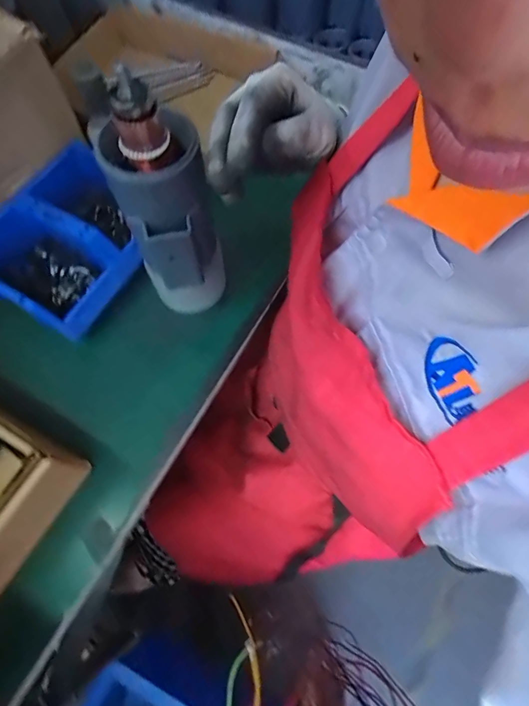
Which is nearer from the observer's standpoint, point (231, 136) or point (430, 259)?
point (430, 259)

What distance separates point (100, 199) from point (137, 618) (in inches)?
35.91

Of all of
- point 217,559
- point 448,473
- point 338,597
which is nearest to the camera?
point 448,473

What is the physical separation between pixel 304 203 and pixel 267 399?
232 millimetres

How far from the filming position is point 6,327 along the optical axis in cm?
43.0

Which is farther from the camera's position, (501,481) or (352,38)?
(352,38)

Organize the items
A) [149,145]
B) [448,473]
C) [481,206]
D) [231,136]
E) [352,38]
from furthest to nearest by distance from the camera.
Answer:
[352,38]
[149,145]
[231,136]
[448,473]
[481,206]

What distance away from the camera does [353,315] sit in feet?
0.825

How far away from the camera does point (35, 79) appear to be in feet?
1.498

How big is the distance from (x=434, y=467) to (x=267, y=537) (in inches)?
15.31

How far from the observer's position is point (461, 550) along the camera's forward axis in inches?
7.79

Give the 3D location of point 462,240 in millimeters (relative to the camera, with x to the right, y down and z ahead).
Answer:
(89, -50, 174)

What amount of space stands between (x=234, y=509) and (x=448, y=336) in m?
0.429

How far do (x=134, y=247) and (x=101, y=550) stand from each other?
332mm

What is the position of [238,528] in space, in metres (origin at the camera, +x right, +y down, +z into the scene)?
(-0.036, 0.242, 0.533)

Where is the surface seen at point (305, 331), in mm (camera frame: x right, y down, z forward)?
(30, -16, 286)

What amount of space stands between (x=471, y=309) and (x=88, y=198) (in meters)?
0.499

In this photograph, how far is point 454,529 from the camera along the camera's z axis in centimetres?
20.3

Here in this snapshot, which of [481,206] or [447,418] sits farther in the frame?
[447,418]

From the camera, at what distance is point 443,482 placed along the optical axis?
0.622 ft

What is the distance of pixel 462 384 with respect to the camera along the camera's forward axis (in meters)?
0.185

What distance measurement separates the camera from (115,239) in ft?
1.650

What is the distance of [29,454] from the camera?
0.321 meters
